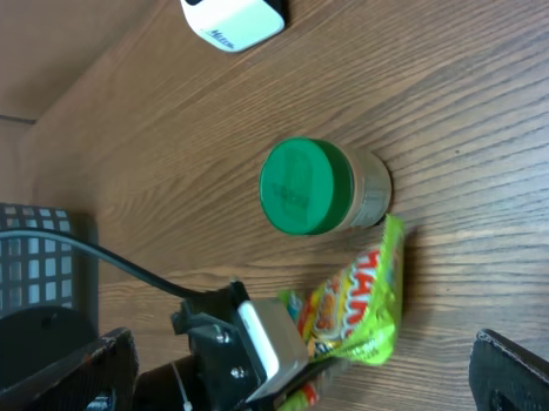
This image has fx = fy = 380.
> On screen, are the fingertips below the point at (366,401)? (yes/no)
No.
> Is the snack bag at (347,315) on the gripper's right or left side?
right
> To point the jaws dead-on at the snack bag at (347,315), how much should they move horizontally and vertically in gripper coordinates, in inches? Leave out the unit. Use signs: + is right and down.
[1.2, 4.1]
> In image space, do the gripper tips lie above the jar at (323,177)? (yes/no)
No.
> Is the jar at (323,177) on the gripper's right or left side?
right
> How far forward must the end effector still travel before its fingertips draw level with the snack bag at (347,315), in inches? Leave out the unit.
5.4
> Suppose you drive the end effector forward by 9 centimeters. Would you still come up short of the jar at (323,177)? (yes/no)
Yes.
